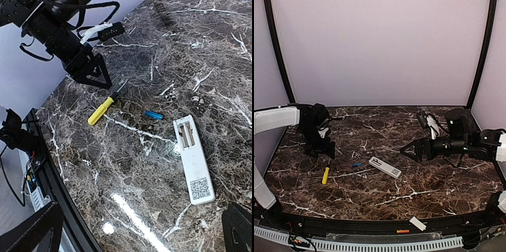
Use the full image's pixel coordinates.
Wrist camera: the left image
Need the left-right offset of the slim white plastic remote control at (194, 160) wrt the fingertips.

Right 0.078 metres.

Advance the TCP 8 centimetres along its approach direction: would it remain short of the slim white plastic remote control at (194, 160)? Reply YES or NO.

YES.

